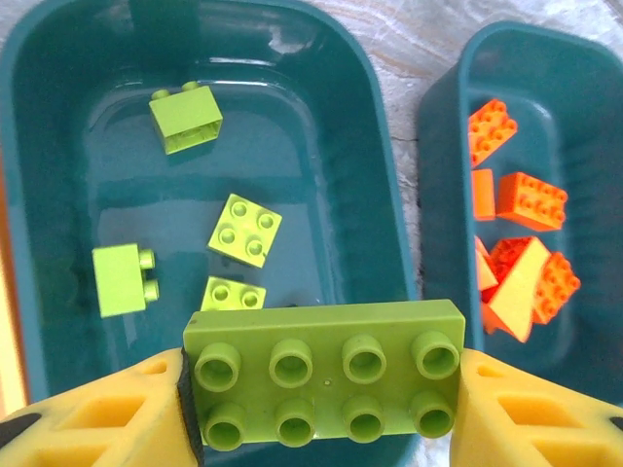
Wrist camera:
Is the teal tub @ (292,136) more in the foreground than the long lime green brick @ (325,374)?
no
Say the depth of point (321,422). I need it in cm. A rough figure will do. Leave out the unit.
9
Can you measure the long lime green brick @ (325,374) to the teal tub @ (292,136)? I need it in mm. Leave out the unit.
184
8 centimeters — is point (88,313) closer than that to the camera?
no
